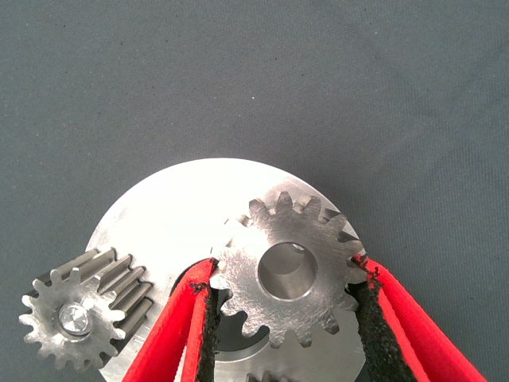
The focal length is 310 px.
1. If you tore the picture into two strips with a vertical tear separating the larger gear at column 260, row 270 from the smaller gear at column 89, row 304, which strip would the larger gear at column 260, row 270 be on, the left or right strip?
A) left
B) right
B
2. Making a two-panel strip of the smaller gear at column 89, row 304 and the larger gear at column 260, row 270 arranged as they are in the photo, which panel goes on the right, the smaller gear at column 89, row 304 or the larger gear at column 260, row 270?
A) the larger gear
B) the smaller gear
A
